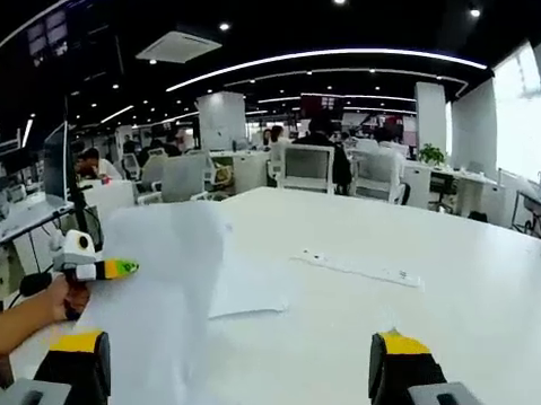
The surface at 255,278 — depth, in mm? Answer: approximately 435mm
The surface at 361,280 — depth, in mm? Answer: approximately 418mm
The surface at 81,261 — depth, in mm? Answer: approximately 292mm
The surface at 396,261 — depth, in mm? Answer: approximately 479mm
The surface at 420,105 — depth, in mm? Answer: approximately 4347mm
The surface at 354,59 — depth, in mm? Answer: approximately 4332mm
